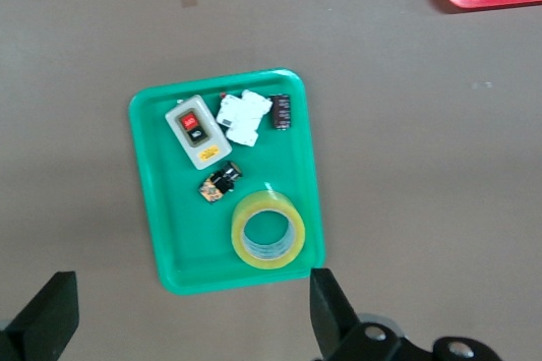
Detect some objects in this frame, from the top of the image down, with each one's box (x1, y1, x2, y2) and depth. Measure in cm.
1. green plastic tray: [129, 68, 325, 294]; 64.2 cm
2. white plastic part: [217, 89, 273, 146]; 58.1 cm
3. black cylindrical capacitor: [270, 95, 291, 130]; 58.8 cm
4. yellow tape roll: [232, 190, 305, 269]; 60.4 cm

